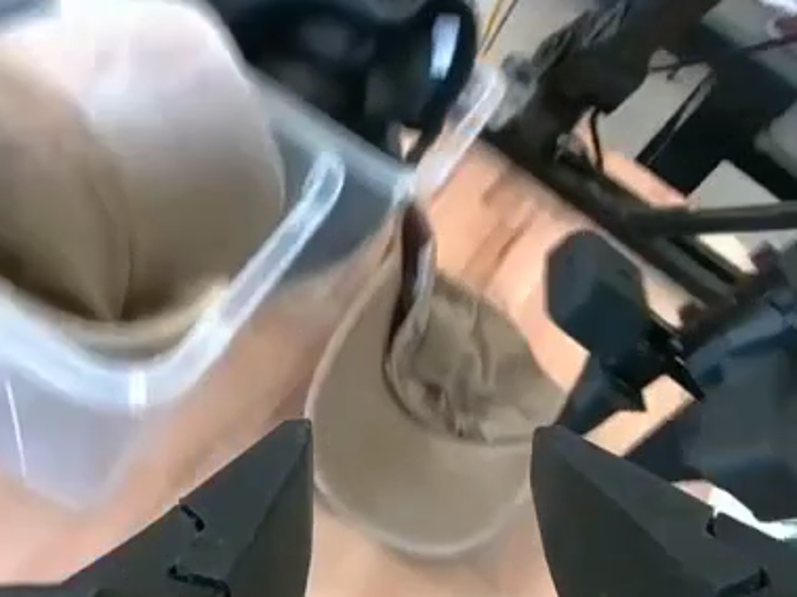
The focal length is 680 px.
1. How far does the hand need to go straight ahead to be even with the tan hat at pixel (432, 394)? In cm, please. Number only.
31.8
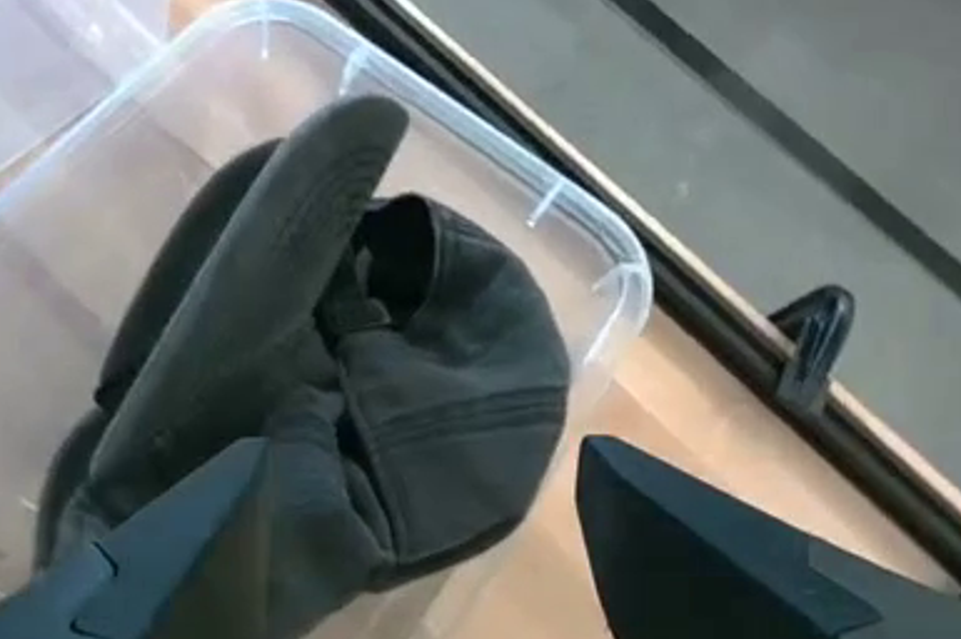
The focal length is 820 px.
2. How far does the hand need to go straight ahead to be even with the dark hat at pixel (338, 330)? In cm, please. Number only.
18.0
